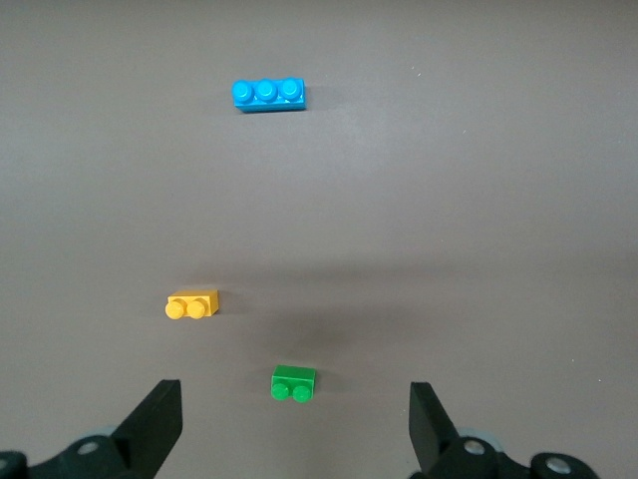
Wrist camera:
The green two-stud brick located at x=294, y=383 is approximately 6cm in width.
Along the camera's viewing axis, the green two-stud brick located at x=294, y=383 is 57cm out.
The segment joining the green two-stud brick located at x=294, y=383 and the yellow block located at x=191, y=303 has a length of 19cm.
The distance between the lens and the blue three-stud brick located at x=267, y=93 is 50cm.
